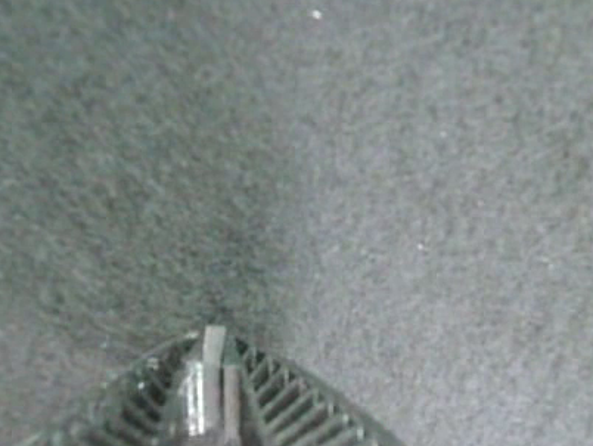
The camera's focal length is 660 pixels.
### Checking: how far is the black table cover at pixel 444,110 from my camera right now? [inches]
5.4 inches or so.

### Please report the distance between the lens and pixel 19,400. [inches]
It's about 5.8 inches away.

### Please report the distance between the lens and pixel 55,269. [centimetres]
14.0 centimetres or so.

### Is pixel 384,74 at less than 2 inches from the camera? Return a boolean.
false

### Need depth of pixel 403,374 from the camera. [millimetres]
Roughly 154 millimetres from the viewpoint.

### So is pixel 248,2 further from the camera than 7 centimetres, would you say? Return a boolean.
true

